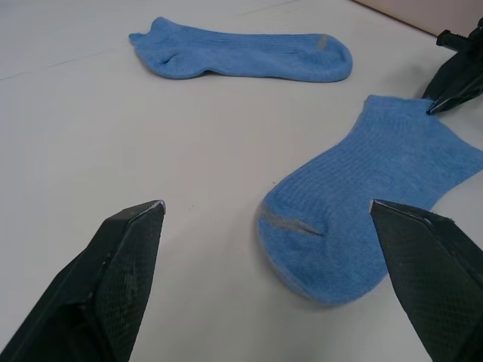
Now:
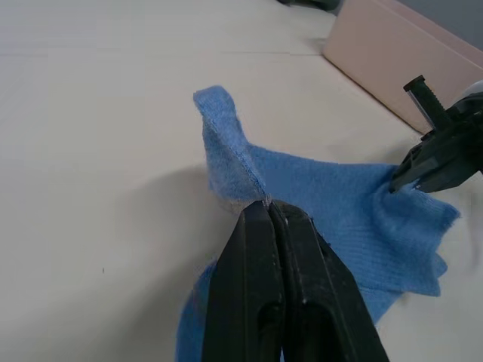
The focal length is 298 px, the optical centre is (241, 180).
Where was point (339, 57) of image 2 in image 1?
out of view
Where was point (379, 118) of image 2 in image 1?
[405, 40]
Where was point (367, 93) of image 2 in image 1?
[388, 19]
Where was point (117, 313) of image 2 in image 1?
[214, 231]
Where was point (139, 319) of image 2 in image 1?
[232, 233]
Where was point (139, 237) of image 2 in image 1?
[214, 179]
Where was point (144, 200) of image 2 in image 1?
[210, 153]
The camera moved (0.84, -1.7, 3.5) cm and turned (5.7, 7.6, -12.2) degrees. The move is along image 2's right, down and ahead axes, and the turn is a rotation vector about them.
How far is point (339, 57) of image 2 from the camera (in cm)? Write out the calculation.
In image 1: out of view, so can't triangulate
Depth by eye ≈ 42.0 cm
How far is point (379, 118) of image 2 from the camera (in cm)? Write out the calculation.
In image 1: (405, 40)
Lens distortion: small
Corrected for the turn = (405, 40) rotated by (-5.7, -7.6, 12.2) degrees = (372, 112)
Parallax in x = 372 - 379 = -7 px, too small to triangulate
Depth by eye ≈ 37.4 cm
